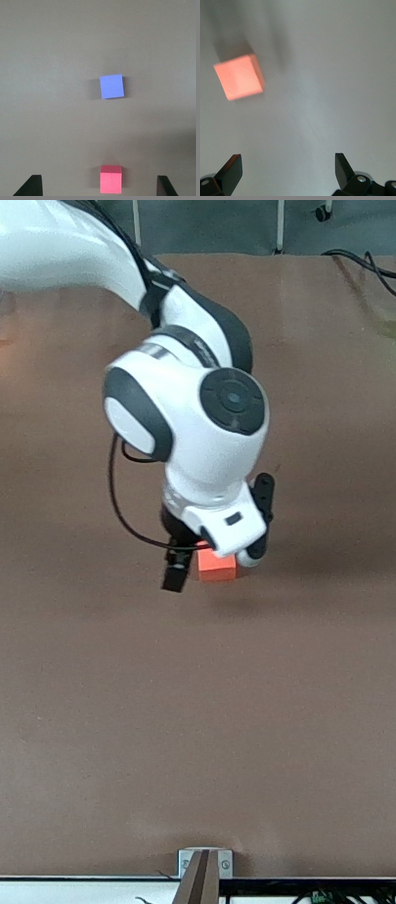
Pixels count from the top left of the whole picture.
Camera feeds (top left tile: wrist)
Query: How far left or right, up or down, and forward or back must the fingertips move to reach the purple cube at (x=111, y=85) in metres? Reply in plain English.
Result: Estimate: 0.010 m to the right, 0.104 m up and 0.369 m forward.
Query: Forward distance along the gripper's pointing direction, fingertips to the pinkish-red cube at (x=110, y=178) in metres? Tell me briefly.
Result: Close to 0.379 m.
